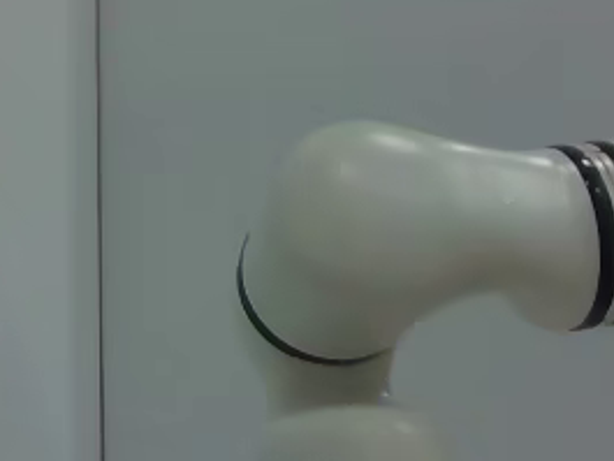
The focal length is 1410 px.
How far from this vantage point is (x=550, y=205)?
490 millimetres

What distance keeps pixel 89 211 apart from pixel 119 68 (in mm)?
108

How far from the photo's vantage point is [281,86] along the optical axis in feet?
3.147

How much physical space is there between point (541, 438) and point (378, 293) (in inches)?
16.88

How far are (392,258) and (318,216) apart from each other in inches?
1.10

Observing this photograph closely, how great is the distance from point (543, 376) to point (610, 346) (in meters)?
0.043

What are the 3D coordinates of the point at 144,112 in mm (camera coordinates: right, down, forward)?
(-113, -83, 984)

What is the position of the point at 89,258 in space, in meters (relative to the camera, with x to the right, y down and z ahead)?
(-0.149, 0.019, 0.957)

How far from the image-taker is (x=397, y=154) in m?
0.478

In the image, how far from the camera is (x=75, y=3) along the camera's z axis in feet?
3.236

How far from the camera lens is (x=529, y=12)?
922 mm

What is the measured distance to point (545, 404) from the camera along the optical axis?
2.872 ft

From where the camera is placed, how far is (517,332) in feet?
2.905

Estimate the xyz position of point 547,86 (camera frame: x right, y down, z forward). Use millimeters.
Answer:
(150, -90, 910)

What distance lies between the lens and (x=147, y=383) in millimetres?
945

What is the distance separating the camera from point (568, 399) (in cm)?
87.2
